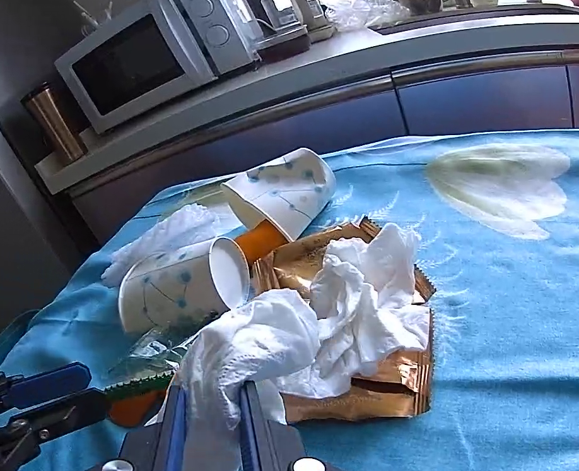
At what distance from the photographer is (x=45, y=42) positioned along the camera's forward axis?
84.8cm

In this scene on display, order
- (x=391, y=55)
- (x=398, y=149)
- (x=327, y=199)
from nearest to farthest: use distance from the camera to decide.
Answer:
(x=327, y=199) < (x=398, y=149) < (x=391, y=55)

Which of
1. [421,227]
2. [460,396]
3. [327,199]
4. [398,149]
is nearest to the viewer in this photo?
[460,396]

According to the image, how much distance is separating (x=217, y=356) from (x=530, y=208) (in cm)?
25.9

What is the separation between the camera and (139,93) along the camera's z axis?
839mm

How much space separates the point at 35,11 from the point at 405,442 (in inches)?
50.33

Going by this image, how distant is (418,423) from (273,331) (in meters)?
0.09

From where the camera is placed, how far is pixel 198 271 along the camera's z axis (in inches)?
9.37

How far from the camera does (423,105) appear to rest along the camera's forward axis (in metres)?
0.60

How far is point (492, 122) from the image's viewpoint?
0.59m

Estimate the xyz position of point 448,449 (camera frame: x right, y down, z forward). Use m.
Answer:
(0.075, 0.088, 0.142)

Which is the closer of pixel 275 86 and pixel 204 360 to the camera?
pixel 204 360

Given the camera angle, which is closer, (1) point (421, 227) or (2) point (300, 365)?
(2) point (300, 365)

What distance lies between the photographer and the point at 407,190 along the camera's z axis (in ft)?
1.07

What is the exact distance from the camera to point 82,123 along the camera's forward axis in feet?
2.93

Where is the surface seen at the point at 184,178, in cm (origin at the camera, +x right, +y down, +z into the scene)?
(-20.0, -11.4, 73.5)

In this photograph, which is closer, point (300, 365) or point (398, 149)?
point (300, 365)

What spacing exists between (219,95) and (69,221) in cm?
48.6

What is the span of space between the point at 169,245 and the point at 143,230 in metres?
0.19

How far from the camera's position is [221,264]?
24.0 cm

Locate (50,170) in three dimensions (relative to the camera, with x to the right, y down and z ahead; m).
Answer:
(-0.534, -0.170, 0.761)

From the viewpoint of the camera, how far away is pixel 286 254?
0.829 ft
